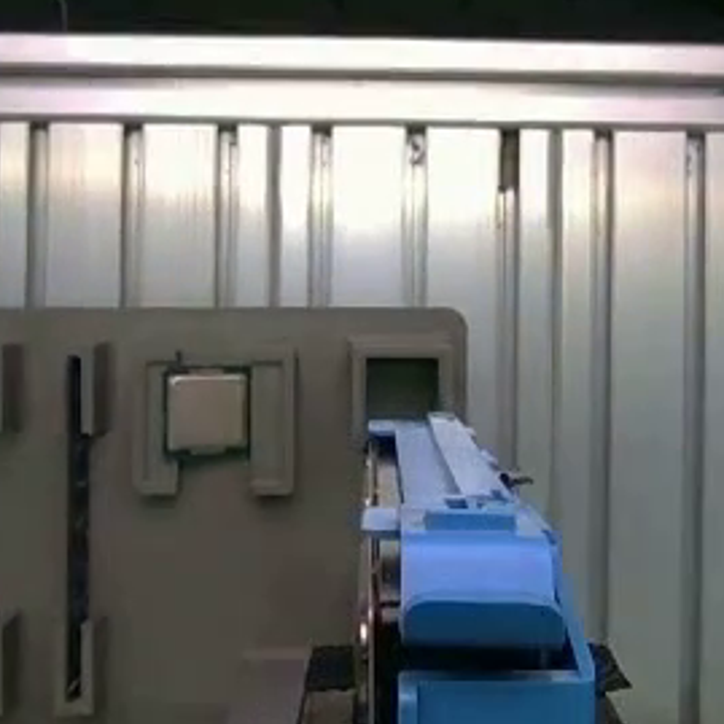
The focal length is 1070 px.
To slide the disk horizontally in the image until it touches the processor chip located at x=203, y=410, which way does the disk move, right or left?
left

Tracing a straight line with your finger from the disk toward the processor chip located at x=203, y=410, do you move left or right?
left

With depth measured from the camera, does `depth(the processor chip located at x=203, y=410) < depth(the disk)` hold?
no

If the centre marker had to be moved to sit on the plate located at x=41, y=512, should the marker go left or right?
left

